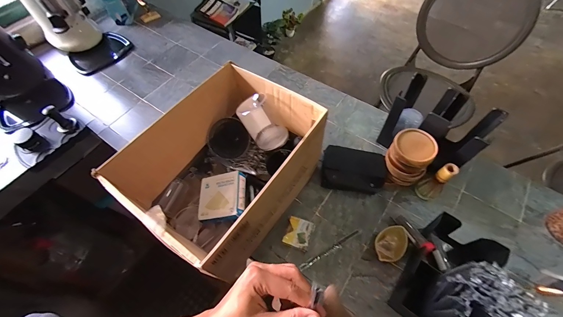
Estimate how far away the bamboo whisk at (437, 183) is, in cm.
66.2
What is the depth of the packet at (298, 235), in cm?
64.6
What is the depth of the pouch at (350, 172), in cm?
72.8
